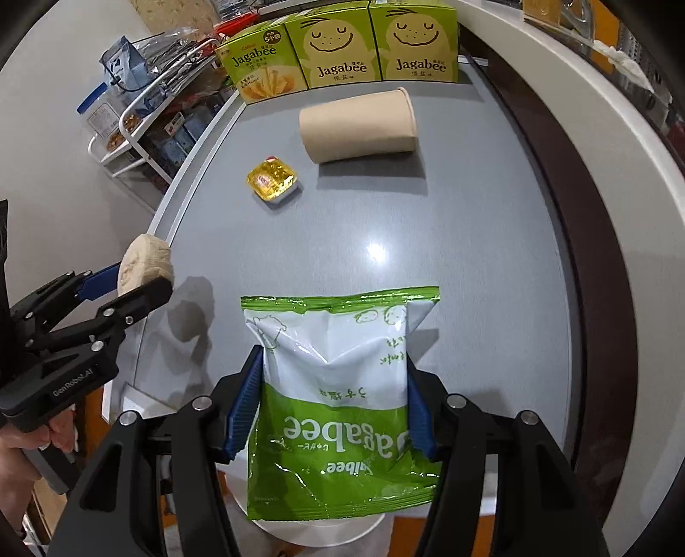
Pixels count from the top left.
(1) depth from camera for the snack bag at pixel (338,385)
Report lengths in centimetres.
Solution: approximately 10.0 cm
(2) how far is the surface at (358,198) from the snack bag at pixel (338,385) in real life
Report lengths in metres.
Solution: approximately 0.148 m
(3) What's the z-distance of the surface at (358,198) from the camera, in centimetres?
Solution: approximately 19.8 cm
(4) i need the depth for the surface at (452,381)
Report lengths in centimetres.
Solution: approximately 13.4 cm
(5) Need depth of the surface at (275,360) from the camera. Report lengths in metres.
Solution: approximately 0.109 m
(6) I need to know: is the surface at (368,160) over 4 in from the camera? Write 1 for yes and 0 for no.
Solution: 1
